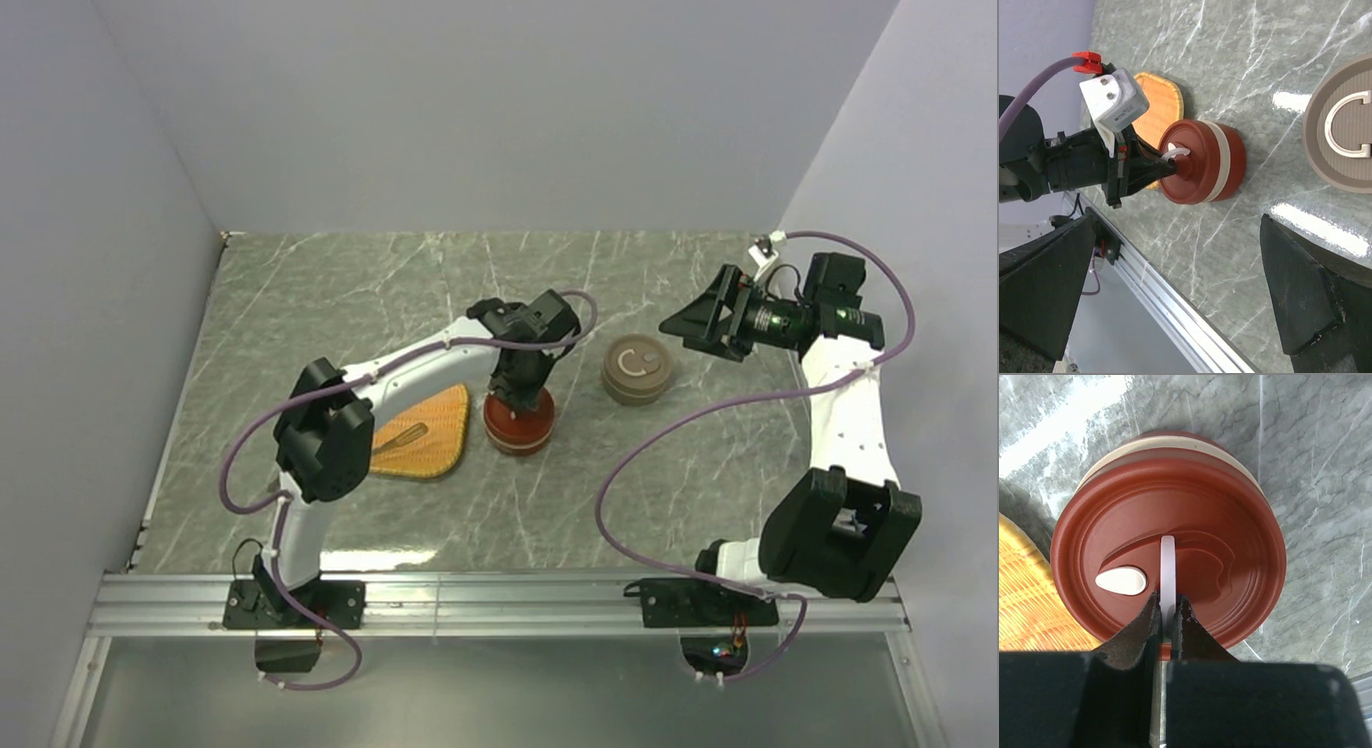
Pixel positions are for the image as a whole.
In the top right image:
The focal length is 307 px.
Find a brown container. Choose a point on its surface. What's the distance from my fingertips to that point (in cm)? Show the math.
Where the fingertips would meet: at (1175, 222), depth ≈ 14.9 cm
Brown container: at (1371, 124), depth ≈ 24.5 cm
Ahead = object depth - fingertip depth = 24.5 - 14.9 = 9.6 cm
Right of the fingertips ≈ 15.4 cm
Down from the fingertips ≈ -6.8 cm
Straight-line distance = √(ahead² + right² + down²) = √(9.6² + 15.4² + (-6.8)²) = 19.4 cm
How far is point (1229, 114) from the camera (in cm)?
44.6
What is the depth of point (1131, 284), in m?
0.66
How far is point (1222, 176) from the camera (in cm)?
38.5
